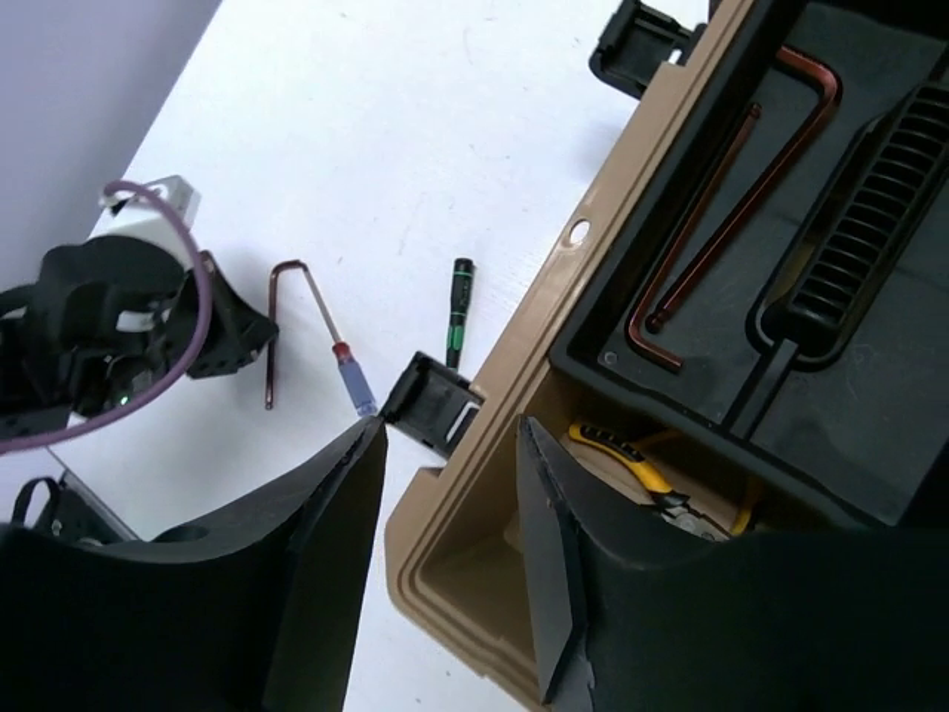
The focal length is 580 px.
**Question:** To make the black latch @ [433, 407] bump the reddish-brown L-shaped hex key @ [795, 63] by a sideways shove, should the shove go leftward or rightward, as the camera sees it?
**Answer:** Rightward

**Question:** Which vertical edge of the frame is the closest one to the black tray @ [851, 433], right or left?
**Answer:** Right

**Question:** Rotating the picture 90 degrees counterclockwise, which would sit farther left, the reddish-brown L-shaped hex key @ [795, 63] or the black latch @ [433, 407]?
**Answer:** The reddish-brown L-shaped hex key

